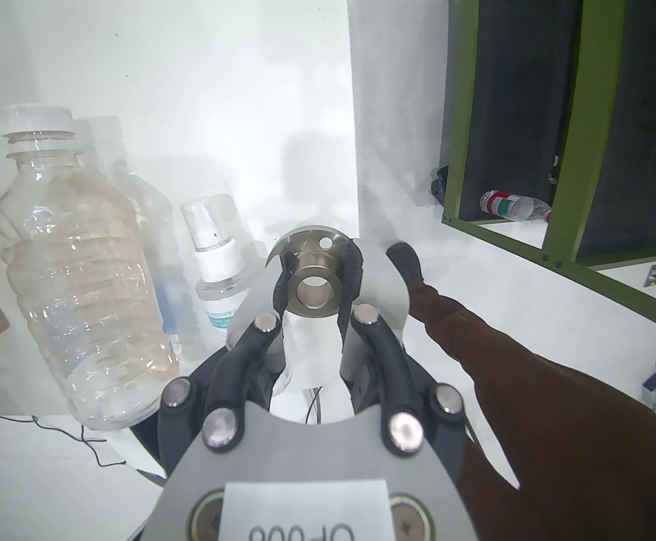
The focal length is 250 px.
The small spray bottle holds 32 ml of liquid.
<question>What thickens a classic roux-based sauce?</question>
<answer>Flour cooked in fat.</answer>
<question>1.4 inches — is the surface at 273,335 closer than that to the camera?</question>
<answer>no</answer>
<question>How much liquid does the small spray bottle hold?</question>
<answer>The small spray bottle holds 32 ml.</answer>
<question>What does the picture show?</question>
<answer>A robot gripper holds a flanged metal part above a white surface, with plastic bottles on the left and a person's leg and a green frame on the right.</answer>
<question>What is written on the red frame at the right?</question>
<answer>The frame at the right is green, not red.</answer>
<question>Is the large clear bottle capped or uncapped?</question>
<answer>Capped.</answer>
